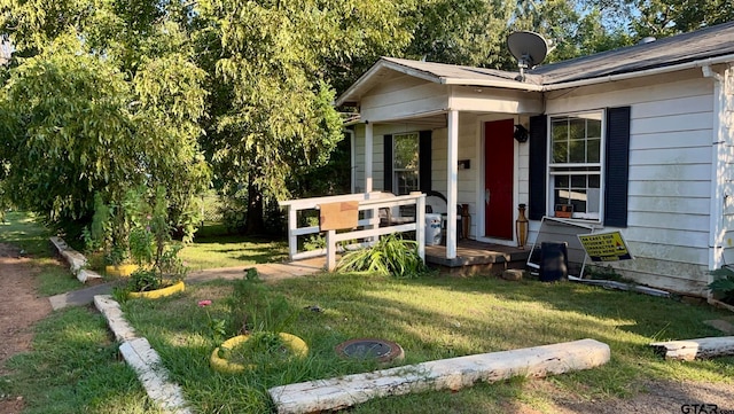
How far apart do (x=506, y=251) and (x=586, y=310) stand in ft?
8.28

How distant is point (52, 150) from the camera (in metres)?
7.26

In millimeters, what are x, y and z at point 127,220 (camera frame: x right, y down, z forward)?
(-3426, 197, 7719)

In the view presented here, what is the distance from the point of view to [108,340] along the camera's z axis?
4.56 metres

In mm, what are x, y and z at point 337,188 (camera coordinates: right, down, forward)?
(-692, -434, 12750)

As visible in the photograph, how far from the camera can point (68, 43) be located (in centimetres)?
878

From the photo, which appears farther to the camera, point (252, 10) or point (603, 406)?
point (252, 10)

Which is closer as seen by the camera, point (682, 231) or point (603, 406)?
point (603, 406)

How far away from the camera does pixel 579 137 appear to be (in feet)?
25.2

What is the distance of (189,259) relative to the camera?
9.43 metres

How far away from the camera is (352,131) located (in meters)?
12.5

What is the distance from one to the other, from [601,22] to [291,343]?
2849 centimetres

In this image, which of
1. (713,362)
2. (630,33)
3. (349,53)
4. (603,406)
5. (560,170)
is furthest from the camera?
(630,33)

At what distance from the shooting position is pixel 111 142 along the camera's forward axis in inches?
309

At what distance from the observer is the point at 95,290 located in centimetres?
648

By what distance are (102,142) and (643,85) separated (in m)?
7.30

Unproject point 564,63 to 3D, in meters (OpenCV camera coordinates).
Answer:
(3.63, -2.63, 9.88)

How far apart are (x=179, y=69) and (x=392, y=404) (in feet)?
23.7

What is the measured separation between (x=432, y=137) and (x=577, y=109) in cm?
317

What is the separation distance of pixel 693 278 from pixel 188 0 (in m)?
9.31

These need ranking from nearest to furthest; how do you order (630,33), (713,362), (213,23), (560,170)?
(713,362), (560,170), (213,23), (630,33)

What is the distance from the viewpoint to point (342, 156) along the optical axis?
12891 mm

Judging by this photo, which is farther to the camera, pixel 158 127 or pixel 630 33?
pixel 630 33
